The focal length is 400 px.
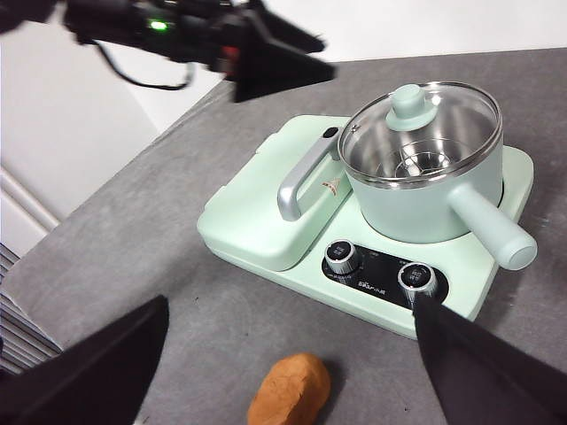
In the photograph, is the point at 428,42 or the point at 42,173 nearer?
the point at 428,42

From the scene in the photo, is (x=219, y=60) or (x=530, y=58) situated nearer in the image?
(x=219, y=60)

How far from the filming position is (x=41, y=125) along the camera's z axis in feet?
4.386

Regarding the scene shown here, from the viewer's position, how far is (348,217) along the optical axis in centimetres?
47.4

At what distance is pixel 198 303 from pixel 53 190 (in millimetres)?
1148

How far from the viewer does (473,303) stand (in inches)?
13.81

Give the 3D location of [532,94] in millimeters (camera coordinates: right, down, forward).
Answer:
(356, -173, 592)

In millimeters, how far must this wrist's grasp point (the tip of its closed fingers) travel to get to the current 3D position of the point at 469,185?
285

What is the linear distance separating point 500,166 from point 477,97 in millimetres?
70

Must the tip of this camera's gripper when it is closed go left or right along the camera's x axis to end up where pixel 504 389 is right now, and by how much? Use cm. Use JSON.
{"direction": "right", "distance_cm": 4.0}

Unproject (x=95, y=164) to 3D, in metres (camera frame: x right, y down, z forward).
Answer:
(-0.729, -0.175, 1.499)

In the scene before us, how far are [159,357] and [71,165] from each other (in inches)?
60.55

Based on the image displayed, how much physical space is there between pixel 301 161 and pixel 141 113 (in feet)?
4.251

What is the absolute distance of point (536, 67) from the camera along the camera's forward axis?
2.071 ft

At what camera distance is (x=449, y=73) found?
0.713 metres

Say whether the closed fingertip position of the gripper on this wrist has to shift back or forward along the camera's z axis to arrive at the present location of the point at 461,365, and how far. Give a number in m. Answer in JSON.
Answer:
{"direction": "back", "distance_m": 0.030}

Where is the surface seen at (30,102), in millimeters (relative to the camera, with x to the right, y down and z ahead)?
(-841, -353, 1296)

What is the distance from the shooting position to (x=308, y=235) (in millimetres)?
455

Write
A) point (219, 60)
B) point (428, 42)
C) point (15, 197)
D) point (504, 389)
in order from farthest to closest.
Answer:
point (15, 197)
point (428, 42)
point (219, 60)
point (504, 389)

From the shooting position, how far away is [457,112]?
39.5 cm

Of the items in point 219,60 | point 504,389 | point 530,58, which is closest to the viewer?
point 504,389

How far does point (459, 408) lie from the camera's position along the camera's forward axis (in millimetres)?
96

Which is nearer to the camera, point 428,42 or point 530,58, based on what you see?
point 530,58

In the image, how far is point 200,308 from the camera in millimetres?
537

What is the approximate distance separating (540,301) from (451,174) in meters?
0.159

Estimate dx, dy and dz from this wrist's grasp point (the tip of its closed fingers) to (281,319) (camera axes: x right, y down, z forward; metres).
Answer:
(-0.012, 0.100, 0.355)

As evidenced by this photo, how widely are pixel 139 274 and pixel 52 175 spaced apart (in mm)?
999
